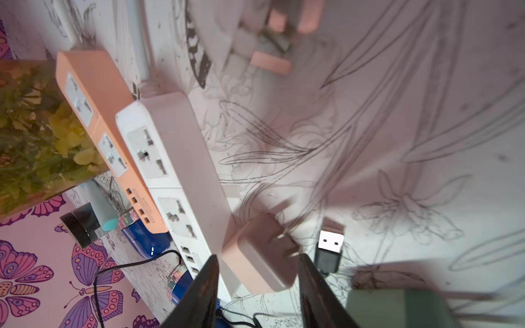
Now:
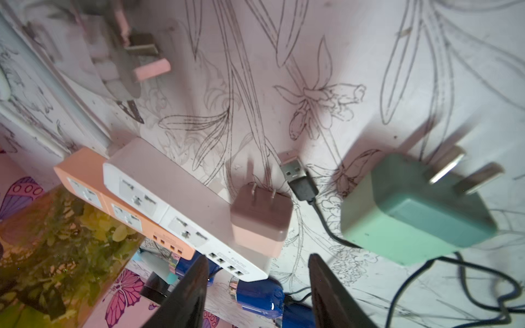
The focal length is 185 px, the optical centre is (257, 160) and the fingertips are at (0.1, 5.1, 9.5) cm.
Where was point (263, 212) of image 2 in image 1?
[275, 255]
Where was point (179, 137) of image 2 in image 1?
[232, 128]
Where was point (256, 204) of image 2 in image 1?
[271, 242]
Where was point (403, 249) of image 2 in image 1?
out of view
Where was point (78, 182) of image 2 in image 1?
[79, 87]
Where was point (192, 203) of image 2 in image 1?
[202, 195]
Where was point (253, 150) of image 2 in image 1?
[302, 195]
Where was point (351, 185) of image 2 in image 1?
[370, 283]
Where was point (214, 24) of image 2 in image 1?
[374, 79]
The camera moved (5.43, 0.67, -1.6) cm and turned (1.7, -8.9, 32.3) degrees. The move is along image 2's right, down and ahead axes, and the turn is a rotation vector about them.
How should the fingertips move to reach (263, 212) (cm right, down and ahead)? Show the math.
Same point in image 1: (275, 255)
Lens distortion: small
With the camera's turn undone = (275, 255) rotated by (-1.7, 8.9, -32.3) degrees = (357, 232)
Disparity in x = 357 − 263 = 94 px
Pixels from centre = 357 − 257 = 100 px
Depth = (focal length × move right − pixels from centre × move ahead) ÷ disparity = (185 × 5.43 − 100 × (-1.6)) ÷ 94 = (1004.55 − (-160)) ÷ 94 = 1164.55 ÷ 94 = 12.4 cm
Right of the camera ≈ 0.4 cm
Down from the camera ≈ 3.2 cm
From the fingertips = (right, down, depth) − fingertips = (0.4, 3.2, 12.4) − (0.1, 5.1, 9.5) = (0.3, -1.9, 2.9) cm
Would closing now pinch that exact spot? no
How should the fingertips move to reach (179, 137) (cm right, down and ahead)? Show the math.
Same point in image 1: (232, 128)
Lens distortion: small
With the camera's turn undone = (232, 128) rotated by (-1.7, 8.9, -32.3) degrees = (248, 144)
Disparity in x = 248 − 179 = 69 px
Pixels from centre = 248 − 257 = -9 px
Depth = (focal length × move right − pixels from centre × move ahead) ÷ disparity = (185 × 5.43 − (-9) × (-1.6)) ÷ 69 = (1004.55 − 14.4) ÷ 69 = 990.15 ÷ 69 = 14.3 cm
Right of the camera = (x − centre x) × depth ÷ focal length = (179 − 257) × 14.3 ÷ 185 = -6.0 cm
Down from the camera = (y − centre y) × depth ÷ focal length = (137 − 160) × 14.3 ÷ 185 = -1.8 cm
From the fingertips = (right, down, depth) − fingertips = (-6.0, -1.8, 14.3) − (0.1, 5.1, 9.5) = (-6.1, -6.9, 4.8) cm
Would closing now pinch that exact spot? no
